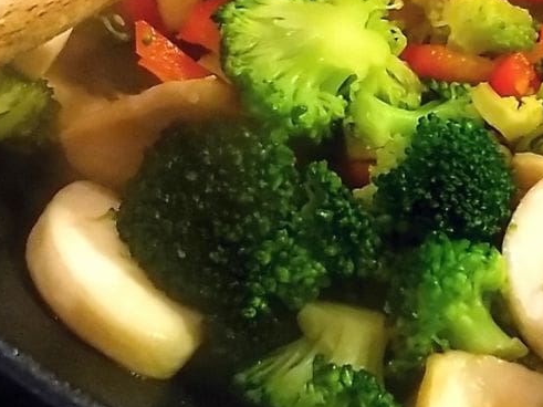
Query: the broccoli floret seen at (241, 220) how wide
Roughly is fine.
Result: 48 mm
